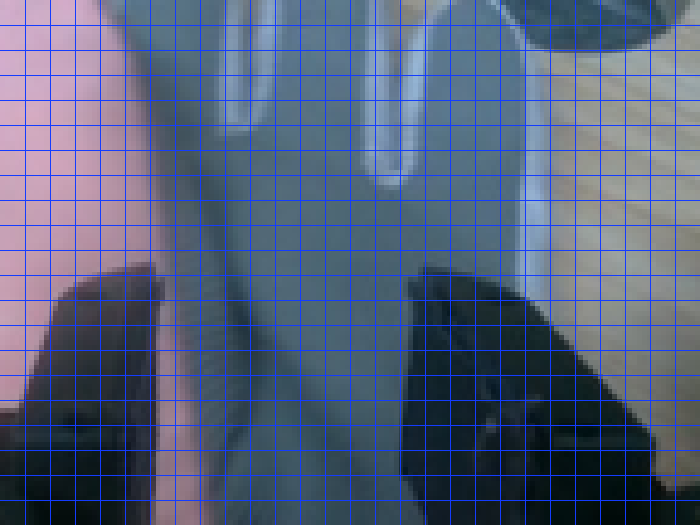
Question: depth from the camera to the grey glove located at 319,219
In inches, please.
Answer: 6.8 in.

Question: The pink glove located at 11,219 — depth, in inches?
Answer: 5.2 in.

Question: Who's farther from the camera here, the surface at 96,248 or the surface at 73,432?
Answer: The surface at 96,248.

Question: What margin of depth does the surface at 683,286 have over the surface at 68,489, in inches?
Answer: 5.0 in.

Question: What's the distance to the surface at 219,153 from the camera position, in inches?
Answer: 7.0 in.

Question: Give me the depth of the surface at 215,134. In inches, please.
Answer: 7.1 in.

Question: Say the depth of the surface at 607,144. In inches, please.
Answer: 8.5 in.

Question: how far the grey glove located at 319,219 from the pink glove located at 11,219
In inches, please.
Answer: 2.2 in.

